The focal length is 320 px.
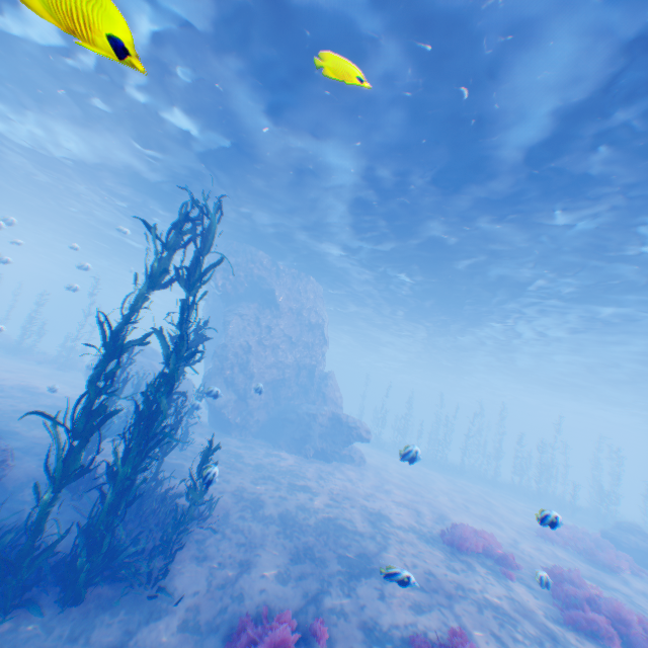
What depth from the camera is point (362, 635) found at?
21.5ft

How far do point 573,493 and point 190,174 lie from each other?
37.1 meters

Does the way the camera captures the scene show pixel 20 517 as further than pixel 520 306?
No

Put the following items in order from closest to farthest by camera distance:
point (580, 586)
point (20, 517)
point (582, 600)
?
1. point (20, 517)
2. point (582, 600)
3. point (580, 586)

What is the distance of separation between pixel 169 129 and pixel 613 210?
17.4 m

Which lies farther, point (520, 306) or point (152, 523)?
point (520, 306)

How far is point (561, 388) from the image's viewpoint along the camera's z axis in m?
40.2

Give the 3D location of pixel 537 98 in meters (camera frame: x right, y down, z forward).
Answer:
(5.62, -5.94, 8.54)

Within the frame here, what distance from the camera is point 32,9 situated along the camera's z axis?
1.57 meters

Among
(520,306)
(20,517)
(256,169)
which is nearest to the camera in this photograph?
(20,517)

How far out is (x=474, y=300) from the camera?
2202cm

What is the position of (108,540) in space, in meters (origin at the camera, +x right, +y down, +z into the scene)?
(-4.40, 4.42, 6.63)

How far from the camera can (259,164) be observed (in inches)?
566

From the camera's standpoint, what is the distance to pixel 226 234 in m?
22.9

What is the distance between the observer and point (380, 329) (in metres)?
37.0

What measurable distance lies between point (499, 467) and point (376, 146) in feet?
233

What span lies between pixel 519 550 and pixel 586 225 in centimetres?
1340

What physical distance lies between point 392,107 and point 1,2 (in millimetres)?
12713

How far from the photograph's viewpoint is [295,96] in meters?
10.5

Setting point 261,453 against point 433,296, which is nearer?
point 261,453

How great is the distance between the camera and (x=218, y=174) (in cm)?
1603

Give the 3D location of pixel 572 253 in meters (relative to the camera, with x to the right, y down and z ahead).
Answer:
(10.98, -3.11, 14.31)

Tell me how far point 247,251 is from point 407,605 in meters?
21.1
